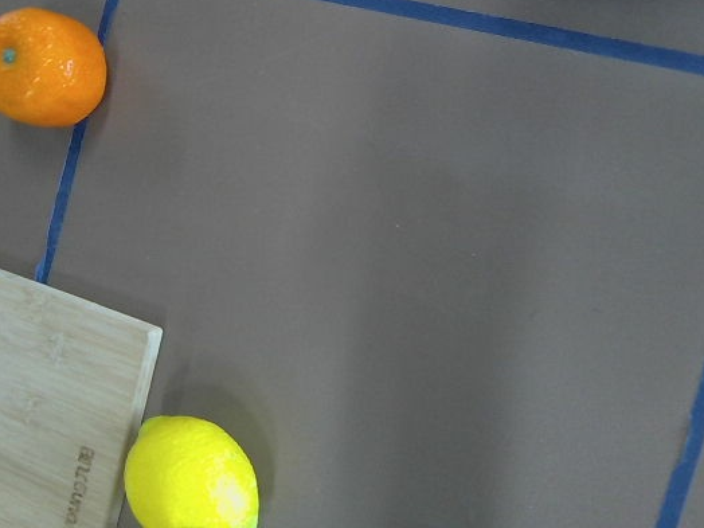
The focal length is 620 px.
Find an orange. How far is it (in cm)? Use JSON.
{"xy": [43, 66], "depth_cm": 36.5}
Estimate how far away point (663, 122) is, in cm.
33.0
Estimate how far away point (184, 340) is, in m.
0.399
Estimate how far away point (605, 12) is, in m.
0.337
